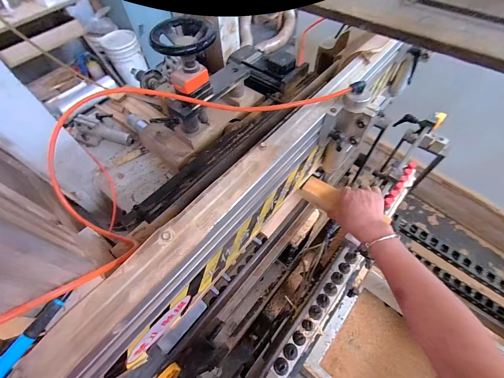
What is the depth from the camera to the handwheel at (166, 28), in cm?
44.8
